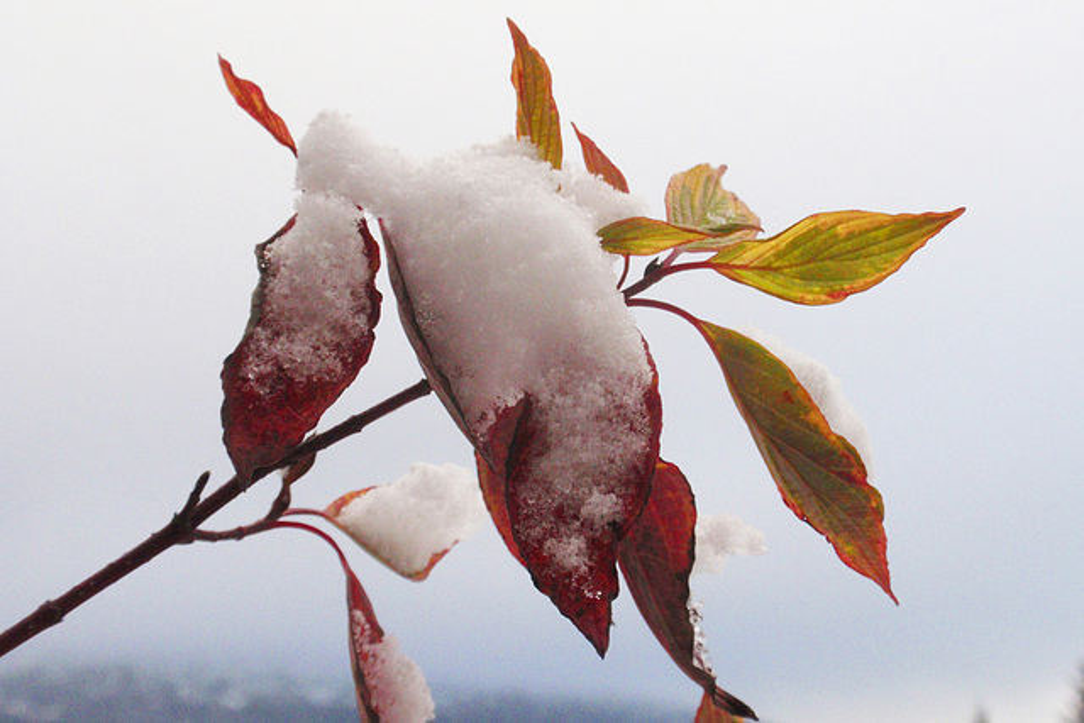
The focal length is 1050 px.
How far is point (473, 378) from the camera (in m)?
0.18
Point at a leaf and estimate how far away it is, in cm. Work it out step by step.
Pixel: (541, 447)
Edges: (385, 227), (605, 647)
Size in the image = √((605 − 385)² + (647 − 227)²) = 474 px
Physical size ≈ 8.1 cm
Depth = focal length × physical size / size in the image = 1050 × 8.1 / 474 = 17.9 cm
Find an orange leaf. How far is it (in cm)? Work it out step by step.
Pixel: (534, 100)
Edges: (514, 22), (551, 165)
Size in the image = √((551 − 514)² + (165 − 22)²) = 148 px
Physical size ≈ 2.9 cm
Depth = focal length × physical size / size in the image = 1050 × 2.9 / 148 = 20.6 cm
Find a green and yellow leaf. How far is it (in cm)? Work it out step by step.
Pixel: (805, 452)
Edges: (700, 320), (893, 598)
Size in the image = √((893 − 700)² + (598 − 320)²) = 338 px
Physical size ≈ 6.7 cm
Depth = focal length × physical size / size in the image = 1050 × 6.7 / 338 = 20.8 cm
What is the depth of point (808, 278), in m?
0.22
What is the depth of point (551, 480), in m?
0.18
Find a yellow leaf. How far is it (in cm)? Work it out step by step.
Pixel: (829, 253)
Edges: (720, 273), (961, 212)
Size in the image = √((961 − 720)² + (273 − 212)²) = 249 px
Physical size ≈ 5.0 cm
Depth = focal length × physical size / size in the image = 1050 × 5.0 / 249 = 21.1 cm
